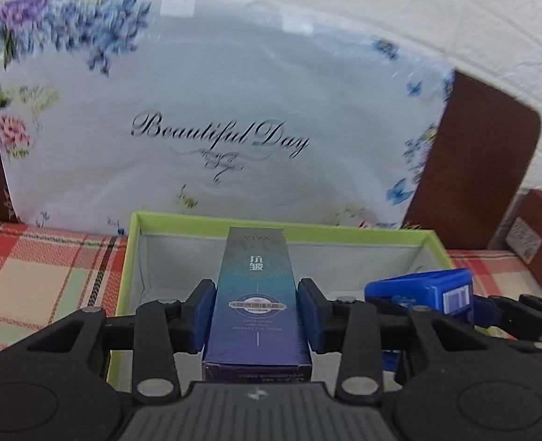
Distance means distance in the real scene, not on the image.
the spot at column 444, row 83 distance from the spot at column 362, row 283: 0.240 meters.
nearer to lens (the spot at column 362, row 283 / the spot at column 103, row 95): The spot at column 103, row 95.
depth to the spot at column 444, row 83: 0.332 meters.
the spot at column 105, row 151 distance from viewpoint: 0.316 meters.
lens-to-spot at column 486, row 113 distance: 0.363 meters.
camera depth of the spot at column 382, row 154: 0.373 meters.
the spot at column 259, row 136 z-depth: 0.335 meters.
